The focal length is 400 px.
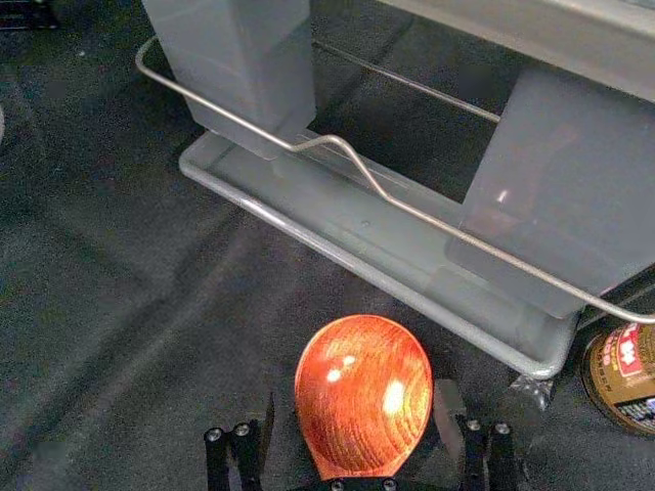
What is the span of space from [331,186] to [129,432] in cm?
16.9

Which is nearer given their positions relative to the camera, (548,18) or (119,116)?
(548,18)

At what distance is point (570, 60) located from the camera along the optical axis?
80mm

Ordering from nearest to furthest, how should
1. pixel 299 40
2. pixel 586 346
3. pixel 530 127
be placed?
pixel 530 127 → pixel 299 40 → pixel 586 346

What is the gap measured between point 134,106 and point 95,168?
0.06 meters

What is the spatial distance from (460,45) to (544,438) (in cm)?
28.1

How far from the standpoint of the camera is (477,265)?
0.17 m

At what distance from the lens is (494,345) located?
0.19 m

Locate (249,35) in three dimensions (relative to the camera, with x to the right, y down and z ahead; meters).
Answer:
(-0.029, -0.078, 0.148)

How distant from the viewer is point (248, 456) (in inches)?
4.99

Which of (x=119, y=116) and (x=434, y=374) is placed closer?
(x=434, y=374)

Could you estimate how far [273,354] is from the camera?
0.21m

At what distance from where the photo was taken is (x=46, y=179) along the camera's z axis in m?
0.26

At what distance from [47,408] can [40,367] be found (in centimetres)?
2.2

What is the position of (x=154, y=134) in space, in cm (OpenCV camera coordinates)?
(-11.8, -7.7, 27.4)

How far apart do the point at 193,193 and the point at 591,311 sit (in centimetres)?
22.5

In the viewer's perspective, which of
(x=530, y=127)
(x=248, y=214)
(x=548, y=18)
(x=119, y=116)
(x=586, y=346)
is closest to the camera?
(x=548, y=18)

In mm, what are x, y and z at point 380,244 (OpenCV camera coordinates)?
(30, -1, 229)

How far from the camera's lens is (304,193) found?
24.6 centimetres

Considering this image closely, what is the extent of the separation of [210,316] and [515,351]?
153 millimetres

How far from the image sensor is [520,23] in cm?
8.0

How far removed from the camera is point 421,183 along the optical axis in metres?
0.26

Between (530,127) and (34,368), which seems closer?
(530,127)
